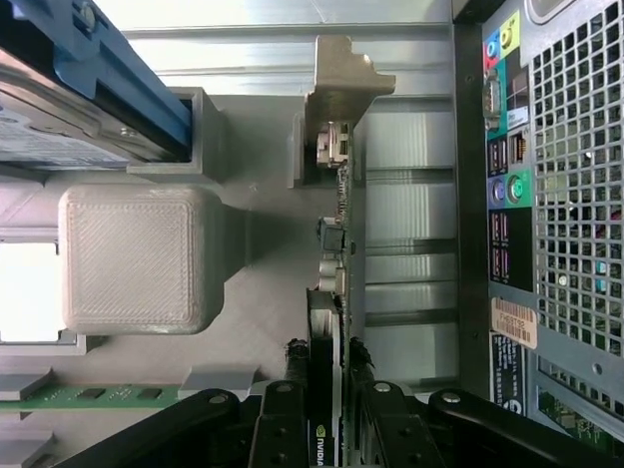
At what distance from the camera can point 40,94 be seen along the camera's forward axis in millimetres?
89

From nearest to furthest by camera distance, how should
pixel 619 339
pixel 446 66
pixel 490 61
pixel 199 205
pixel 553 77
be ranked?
pixel 199 205
pixel 619 339
pixel 553 77
pixel 490 61
pixel 446 66

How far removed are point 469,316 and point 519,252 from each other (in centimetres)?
4.7

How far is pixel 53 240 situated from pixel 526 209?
22.5 centimetres

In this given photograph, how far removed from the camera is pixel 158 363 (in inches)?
8.30

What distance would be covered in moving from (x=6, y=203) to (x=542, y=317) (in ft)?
0.871

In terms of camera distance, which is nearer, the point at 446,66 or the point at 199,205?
the point at 199,205

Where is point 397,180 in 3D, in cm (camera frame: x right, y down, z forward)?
(4.8, -3.0, 22.0)

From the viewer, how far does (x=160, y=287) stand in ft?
0.232

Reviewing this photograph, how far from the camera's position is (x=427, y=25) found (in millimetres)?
217

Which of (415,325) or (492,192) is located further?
(415,325)

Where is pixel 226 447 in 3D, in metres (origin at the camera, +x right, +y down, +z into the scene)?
(-0.021, 0.052, 0.094)

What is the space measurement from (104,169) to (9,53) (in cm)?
13.8

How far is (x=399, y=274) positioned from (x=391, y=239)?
20 mm

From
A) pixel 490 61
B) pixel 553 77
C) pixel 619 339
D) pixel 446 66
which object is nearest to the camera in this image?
pixel 619 339

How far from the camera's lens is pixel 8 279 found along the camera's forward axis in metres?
0.190

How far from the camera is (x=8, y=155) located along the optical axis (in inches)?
6.24

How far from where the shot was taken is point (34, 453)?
0.195 m

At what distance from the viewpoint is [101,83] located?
96 mm

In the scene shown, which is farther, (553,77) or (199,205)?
(553,77)

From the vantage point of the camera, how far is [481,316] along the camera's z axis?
0.206 m

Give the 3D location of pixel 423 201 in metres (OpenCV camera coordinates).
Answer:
(0.062, -0.018, 0.220)
